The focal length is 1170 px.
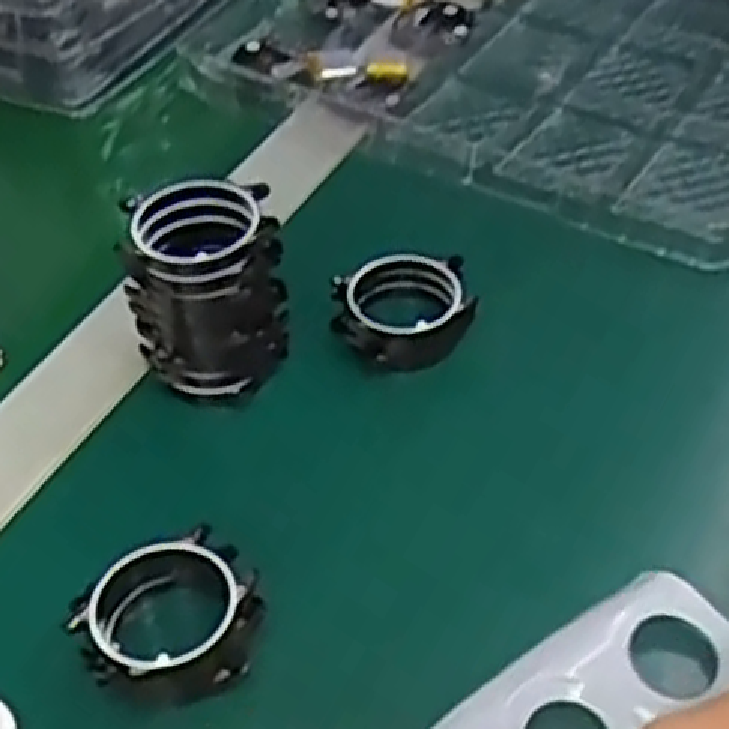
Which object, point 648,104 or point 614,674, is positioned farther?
point 648,104

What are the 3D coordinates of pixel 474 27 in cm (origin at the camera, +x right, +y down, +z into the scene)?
(5.9, -17.9, 62.3)

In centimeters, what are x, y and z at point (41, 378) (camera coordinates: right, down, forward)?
(-12.6, 0.5, 46.5)

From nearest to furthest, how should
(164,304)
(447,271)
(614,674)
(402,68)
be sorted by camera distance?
(614,674), (164,304), (447,271), (402,68)

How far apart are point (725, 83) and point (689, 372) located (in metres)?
0.194

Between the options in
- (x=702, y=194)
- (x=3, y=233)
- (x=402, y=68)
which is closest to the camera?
(x=702, y=194)

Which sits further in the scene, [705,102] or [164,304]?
[705,102]

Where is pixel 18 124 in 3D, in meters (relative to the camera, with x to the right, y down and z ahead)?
(-0.179, -0.125, 0.623)

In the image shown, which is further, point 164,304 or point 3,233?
point 3,233

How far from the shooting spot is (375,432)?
1.531 ft

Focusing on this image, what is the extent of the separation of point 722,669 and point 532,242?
216mm

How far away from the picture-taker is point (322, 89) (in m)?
0.580

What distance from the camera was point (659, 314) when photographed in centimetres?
48.4

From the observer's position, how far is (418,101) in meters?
0.580

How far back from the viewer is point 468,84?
59.8 cm

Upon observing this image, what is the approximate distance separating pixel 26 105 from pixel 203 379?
9.27 inches

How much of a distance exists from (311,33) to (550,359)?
24.4 cm

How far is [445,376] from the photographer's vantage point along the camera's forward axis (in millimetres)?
486

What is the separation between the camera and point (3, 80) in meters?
0.609

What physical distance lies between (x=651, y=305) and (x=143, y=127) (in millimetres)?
312

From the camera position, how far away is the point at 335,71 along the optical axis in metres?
0.589

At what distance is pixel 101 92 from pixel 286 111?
0.351 ft

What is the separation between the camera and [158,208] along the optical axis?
0.431 meters
